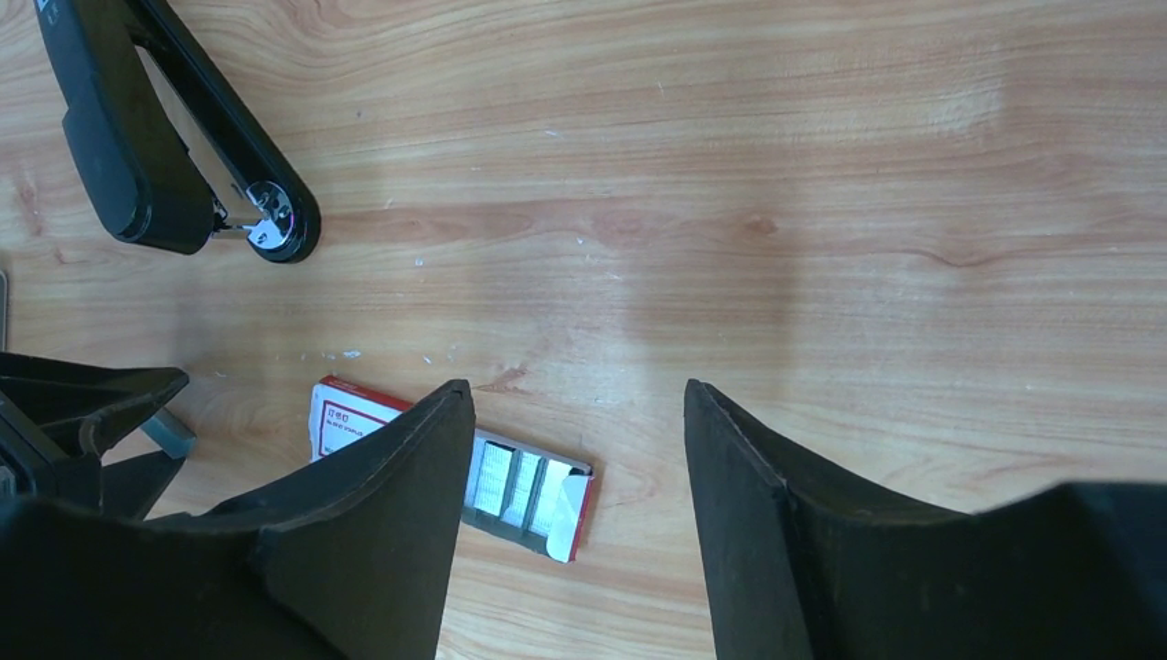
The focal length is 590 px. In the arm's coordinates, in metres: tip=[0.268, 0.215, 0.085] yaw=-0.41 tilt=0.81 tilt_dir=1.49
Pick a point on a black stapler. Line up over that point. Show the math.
Black stapler: at (160, 206)
Where the gripper would land: (627, 352)
Error right in the image: about -0.142 m
Error up in the image: about 0.053 m
Image right, in the arm's axes = (cos(yaw), sin(yaw)) = (cos(-0.41), sin(-0.41)) = (0.917, -0.399)
Image up, in the arm's axes = (-sin(yaw), cos(yaw)) = (0.399, 0.917)
Move = error right * image right + error up * image up = -0.142 * (0.917, -0.399) + 0.053 * (0.399, 0.917) = (-0.109, 0.105) m
New position = tip + move = (0.268, 0.215) + (-0.109, 0.105) = (0.159, 0.320) m
Length of the move = sqrt((-0.109)^2 + 0.105^2) = 0.151 m
Lined up to begin with (within 0.02 m)? 0.151 >= 0.02, so no
